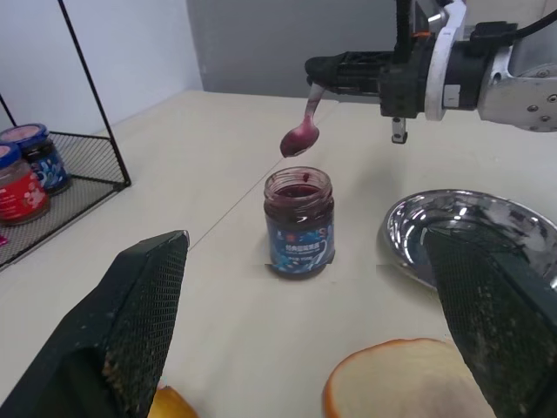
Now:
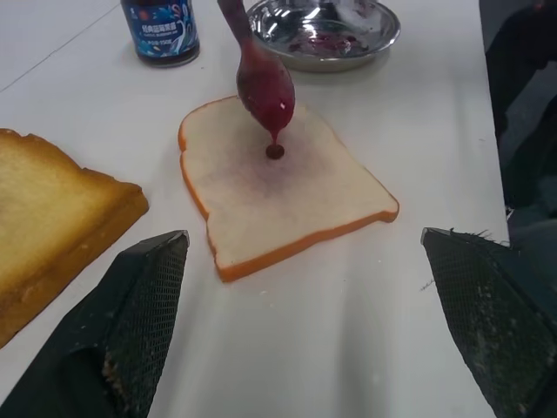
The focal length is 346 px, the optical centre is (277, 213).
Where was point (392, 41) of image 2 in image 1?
out of view
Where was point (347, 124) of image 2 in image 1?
hidden
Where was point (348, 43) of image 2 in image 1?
hidden
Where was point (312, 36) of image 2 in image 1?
hidden
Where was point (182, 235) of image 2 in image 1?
on the gripper
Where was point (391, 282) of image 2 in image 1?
out of view
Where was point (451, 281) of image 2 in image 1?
on the gripper
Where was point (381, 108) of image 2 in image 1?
out of view
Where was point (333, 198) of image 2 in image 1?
out of view
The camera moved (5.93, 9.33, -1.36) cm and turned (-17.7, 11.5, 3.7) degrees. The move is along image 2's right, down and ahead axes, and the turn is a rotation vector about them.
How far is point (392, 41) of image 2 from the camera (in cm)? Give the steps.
Same point in image 1: out of view, so can't triangulate
Depth ≈ 28.9 cm
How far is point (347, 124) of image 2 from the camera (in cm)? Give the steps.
Same point in image 1: hidden, so can't triangulate
Depth ≈ 25.3 cm
